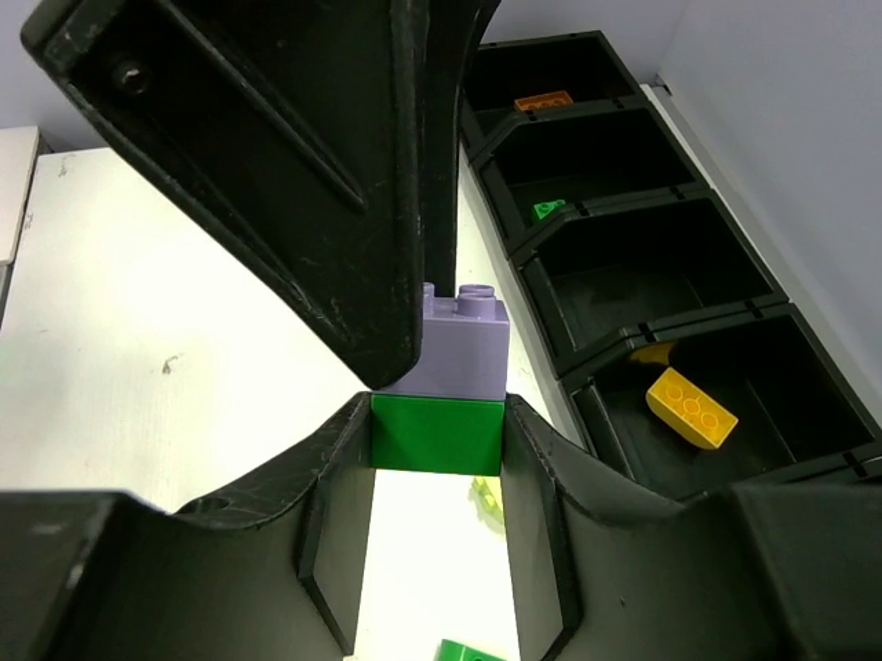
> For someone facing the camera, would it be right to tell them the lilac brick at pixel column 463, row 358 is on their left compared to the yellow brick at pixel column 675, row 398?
no
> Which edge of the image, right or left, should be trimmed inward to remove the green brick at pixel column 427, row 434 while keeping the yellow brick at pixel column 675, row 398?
left
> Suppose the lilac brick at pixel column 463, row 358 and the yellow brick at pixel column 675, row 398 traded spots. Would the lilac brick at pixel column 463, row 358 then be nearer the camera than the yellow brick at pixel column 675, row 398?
no
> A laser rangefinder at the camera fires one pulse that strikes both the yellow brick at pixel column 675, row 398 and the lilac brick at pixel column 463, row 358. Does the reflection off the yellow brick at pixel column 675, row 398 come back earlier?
no
